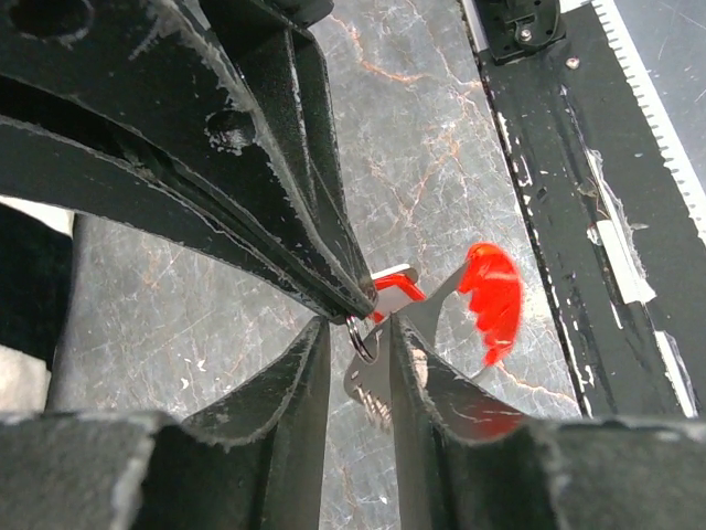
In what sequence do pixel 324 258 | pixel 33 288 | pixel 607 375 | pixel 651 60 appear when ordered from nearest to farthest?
pixel 324 258
pixel 607 375
pixel 651 60
pixel 33 288

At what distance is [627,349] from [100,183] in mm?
366

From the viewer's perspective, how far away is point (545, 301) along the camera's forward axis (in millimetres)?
375

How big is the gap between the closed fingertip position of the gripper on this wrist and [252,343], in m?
0.333

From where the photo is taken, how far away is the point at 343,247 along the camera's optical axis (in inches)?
5.27

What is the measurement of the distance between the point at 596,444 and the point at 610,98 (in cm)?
45.7

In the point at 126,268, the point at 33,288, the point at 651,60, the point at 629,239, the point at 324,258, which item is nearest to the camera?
the point at 324,258

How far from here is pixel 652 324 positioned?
1.117 ft

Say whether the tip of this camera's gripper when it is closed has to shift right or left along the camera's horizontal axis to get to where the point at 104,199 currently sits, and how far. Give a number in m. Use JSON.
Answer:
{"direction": "left", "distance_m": 0.047}

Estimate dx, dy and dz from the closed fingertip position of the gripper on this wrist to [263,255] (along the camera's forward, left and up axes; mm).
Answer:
(-37, 23, 21)

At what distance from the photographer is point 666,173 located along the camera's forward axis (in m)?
0.371

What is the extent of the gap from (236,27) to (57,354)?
0.564 meters

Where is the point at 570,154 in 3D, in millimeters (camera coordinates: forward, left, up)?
(406, -188, 96)

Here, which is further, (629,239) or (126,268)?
(126,268)

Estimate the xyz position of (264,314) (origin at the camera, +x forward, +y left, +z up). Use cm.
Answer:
(46.8, 8.6, -4.8)

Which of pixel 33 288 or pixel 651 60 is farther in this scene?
pixel 33 288

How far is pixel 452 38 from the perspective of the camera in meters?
0.493

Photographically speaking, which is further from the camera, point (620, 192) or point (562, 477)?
point (620, 192)

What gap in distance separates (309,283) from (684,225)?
0.352m

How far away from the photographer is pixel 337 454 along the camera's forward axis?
398 mm

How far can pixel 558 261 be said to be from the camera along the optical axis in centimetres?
38.2

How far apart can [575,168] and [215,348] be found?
14.68 inches

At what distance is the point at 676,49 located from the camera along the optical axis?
40.0 centimetres

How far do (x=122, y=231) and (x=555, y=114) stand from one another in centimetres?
49.3

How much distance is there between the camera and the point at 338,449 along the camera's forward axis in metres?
0.399

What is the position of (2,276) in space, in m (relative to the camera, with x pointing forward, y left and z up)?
(0.484, 0.352, -0.012)

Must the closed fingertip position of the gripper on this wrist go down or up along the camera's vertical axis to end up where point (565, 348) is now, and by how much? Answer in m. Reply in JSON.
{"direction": "down", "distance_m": 0.045}
